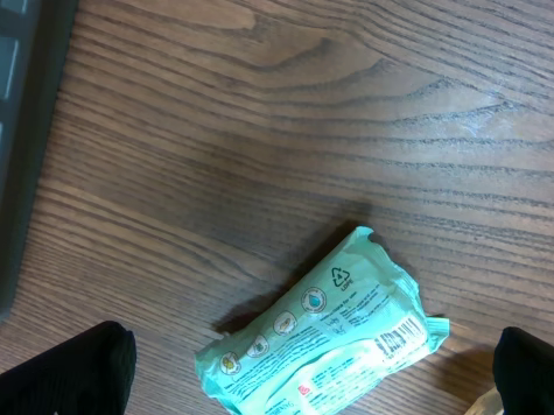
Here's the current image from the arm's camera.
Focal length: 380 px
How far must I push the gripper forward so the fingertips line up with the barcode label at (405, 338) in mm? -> 77mm
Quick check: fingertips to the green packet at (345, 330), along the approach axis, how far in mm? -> 76mm
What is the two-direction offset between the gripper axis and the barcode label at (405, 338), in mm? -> 50mm right, then 74mm down
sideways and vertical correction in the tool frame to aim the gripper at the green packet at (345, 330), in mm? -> 19mm right, then 68mm down
